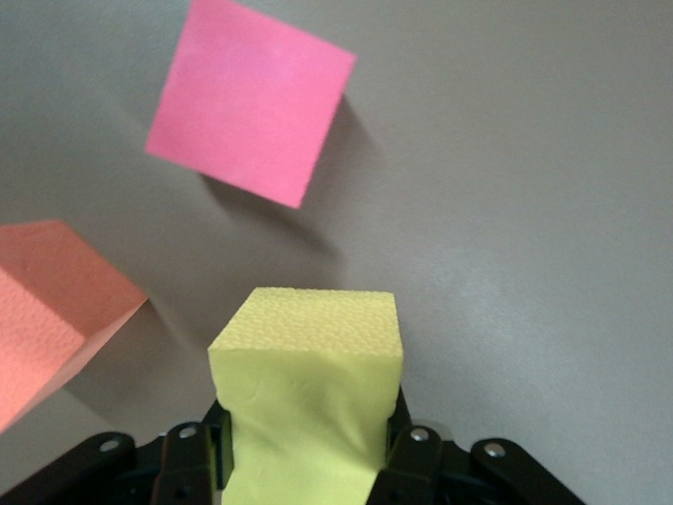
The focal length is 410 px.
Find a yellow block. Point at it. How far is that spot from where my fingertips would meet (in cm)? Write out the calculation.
Where the fingertips would meet: at (314, 411), depth ≈ 16.4 cm
Yellow block: at (307, 360), depth ≈ 12.2 cm
Ahead = object depth − fingertip depth = 12.2 − 16.4 = -4.2 cm
Right of the fingertips ≈ 0.1 cm
Down from the fingertips ≈ -3.1 cm
Total distance = √(ahead² + right² + down²) = √((-4.2)² + 0.1² + (-3.1)²) = 5.2 cm
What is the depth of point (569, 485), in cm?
25.2
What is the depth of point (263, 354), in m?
0.122
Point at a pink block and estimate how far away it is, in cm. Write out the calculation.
Location: (253, 89)
Edge pixels: (170, 69), (327, 129)
Size in the image = √((327 − 170)² + (129 − 69)²) = 168 px
True size ≈ 5.8 cm
Distance = focal length × true size ÷ size in the image = 410 × 5.8 ÷ 168 = 14.2 cm
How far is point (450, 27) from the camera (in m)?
0.200
